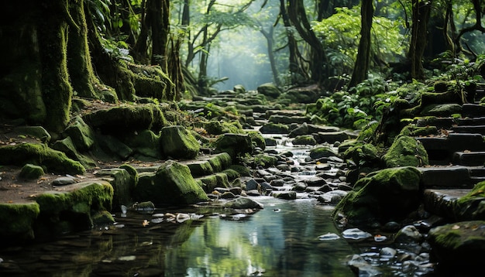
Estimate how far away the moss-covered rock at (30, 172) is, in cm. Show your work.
Endpoints: (19, 173), (44, 173)
Actual size ≈ 32.3 cm
Size in the image = 44 - 19 = 25 px
Focal length ≈ 470 px
Depth = focal length · actual size / size in the image = 470 · 32.3 / 25 = 607.2 cm
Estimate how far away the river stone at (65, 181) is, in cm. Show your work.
Endpoints: (51, 183), (76, 180)
Actual size ≈ 31.0 cm
Size in the image = √((76 - 51)² + (183 - 180)²) = 25 px
Depth = focal length · actual size / size in the image = 470 · 31.0 / 25 = 582.8 cm
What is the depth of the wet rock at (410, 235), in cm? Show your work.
Endpoints: (394, 236), (423, 236)
Actual size ≈ 29.9 cm
Size in the image = 423 - 394 = 29 px
Depth = focal length · actual size / size in the image = 470 · 29.9 / 29 = 484.6 cm
